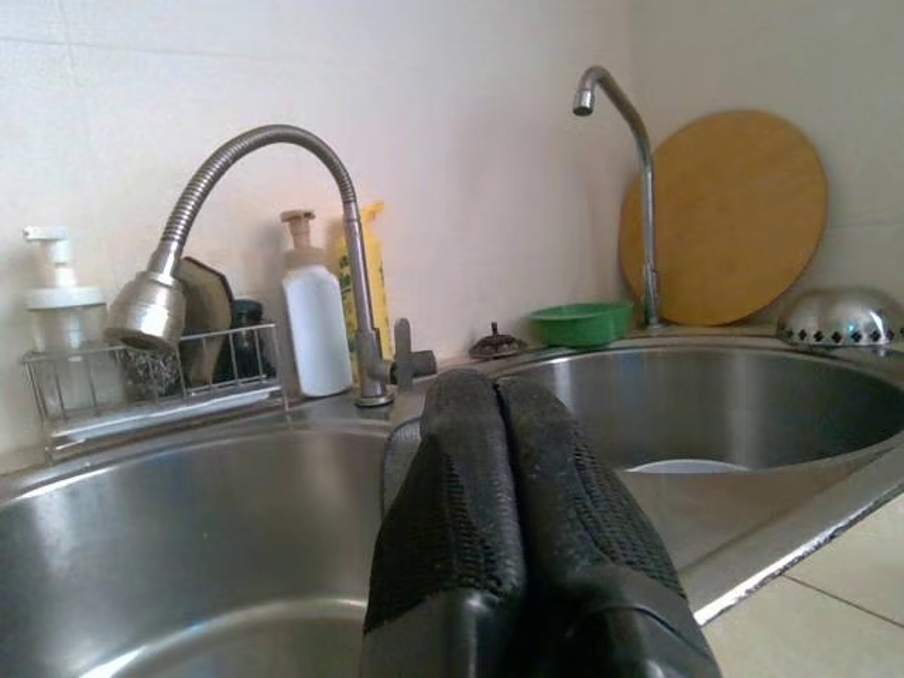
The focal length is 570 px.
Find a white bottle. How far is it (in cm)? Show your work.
Location: (308, 286)
Endpoints: (298, 210), (328, 394)
Size in the image = sqrt((328 - 298)^2 + (394 - 210)^2) = 186 px
True size ≈ 18.2 cm
Distance = focal length * true size / size in the image = 570 * 18.2 / 186 = 55.8 cm
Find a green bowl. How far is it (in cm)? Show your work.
Location: (575, 325)
Endpoints: (538, 328), (631, 322)
Size in the image = sqrt((631 - 538)^2 + (328 - 322)^2) = 93 px
True size ≈ 12.0 cm
Distance = focal length * true size / size in the image = 570 * 12.0 / 93 = 73.5 cm
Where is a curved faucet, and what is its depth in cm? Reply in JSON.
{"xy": [595, 76], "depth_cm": 61.2}
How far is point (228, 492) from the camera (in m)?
0.474
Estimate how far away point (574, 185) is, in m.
0.818
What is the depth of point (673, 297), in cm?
78.6
